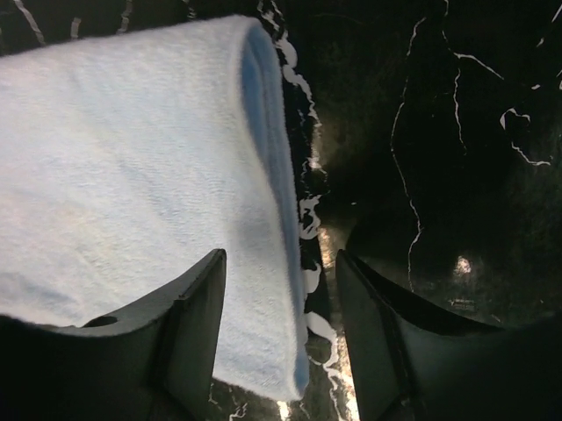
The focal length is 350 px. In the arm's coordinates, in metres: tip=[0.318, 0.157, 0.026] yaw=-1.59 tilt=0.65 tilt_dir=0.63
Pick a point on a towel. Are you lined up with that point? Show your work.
Towel: at (145, 153)
Spot straight below the gripper: (282, 257)
Gap right in the picture ≈ -0.069 m
Gap up in the picture ≈ 0.041 m
Picture right, in the arm's axes = (cos(yaw), sin(yaw)) = (cos(-1.59), sin(-1.59)) = (-0.019, -1.000)
Picture up, in the arm's axes = (-sin(yaw), cos(yaw)) = (1.000, -0.019)
Move = gap right × picture right + gap up × picture up = -0.069 × (-0.019, -1.000) + 0.041 × (1.000, -0.019) = (0.042, 0.068) m
New position = tip + move = (0.318, 0.157) + (0.042, 0.068) = (0.360, 0.225) m
Distance to move = √(0.042² + 0.068²) = 0.080 m
Lined up (within 0.02 m)? 0.080 ≥ 0.02, so no
